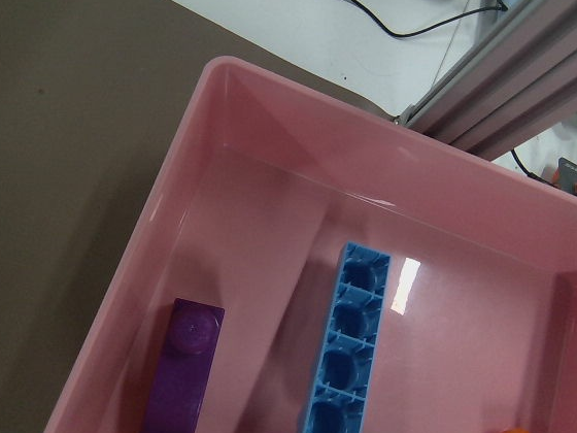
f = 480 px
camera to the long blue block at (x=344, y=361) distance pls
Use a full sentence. The distance from the camera to the long blue block at (x=344, y=361) is 11.9 in.
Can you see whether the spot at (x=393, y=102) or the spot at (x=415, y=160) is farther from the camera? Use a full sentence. Measured from the camera, the farther of the spot at (x=393, y=102) and the spot at (x=415, y=160) is the spot at (x=393, y=102).
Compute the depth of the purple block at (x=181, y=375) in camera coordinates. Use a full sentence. The purple block at (x=181, y=375) appears at a camera distance of 10.9 in.
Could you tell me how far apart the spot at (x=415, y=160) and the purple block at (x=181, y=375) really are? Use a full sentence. Taking depth into account, the spot at (x=415, y=160) and the purple block at (x=181, y=375) are 7.5 in apart.
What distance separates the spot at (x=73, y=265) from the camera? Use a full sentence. Relative to the camera, the spot at (x=73, y=265) sits at a depth of 12.5 in.
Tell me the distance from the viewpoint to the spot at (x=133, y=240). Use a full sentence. Relative to the camera, the spot at (x=133, y=240) sits at a depth of 9.0 in.
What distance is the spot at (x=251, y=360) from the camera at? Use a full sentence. From the lens, the spot at (x=251, y=360) is about 12.7 in away.
